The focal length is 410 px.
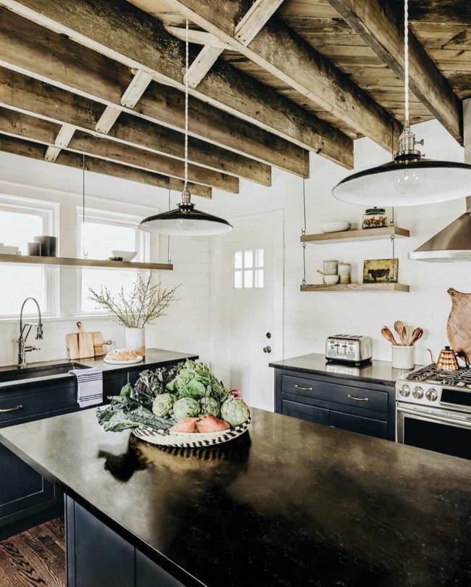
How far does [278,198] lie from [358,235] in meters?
1.14

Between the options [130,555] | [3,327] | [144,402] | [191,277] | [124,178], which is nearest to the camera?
[130,555]

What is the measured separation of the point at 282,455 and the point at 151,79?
75.9 inches

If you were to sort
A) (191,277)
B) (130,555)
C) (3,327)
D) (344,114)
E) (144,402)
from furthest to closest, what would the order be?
(191,277) > (3,327) > (344,114) > (144,402) > (130,555)

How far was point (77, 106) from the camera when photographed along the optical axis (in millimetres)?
2545

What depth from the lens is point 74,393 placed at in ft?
9.70

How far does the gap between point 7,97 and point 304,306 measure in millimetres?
2809

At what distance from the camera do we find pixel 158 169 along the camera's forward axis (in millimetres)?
3535

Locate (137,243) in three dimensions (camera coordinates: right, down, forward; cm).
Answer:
(-101, -51, 425)

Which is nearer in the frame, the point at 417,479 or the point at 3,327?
the point at 417,479

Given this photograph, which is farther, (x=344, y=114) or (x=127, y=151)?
(x=127, y=151)

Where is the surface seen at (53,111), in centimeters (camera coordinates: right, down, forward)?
(-107, -107, 242)

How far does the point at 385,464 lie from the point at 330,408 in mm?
1561

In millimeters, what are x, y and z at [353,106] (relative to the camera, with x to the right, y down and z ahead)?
(720, -1145, 2525)

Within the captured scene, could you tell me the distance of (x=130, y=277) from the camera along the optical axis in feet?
13.8

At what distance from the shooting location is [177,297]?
4477mm

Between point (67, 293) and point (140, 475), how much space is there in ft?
8.60

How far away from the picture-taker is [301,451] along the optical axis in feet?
5.04

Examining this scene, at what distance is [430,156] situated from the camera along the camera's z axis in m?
3.21

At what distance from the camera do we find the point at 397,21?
1.78m

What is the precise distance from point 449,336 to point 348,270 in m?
0.92

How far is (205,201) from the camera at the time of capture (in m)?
4.83
